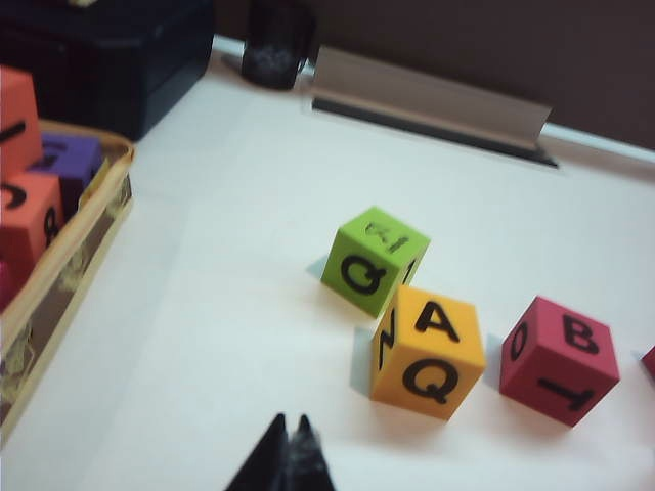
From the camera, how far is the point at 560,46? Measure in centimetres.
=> 69.3 cm
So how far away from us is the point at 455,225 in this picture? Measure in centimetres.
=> 47.0 cm
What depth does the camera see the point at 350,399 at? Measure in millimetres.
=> 273 mm
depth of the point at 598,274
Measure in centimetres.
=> 46.7 cm
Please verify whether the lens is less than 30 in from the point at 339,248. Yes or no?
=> yes
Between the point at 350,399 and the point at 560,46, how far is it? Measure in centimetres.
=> 65.7 cm
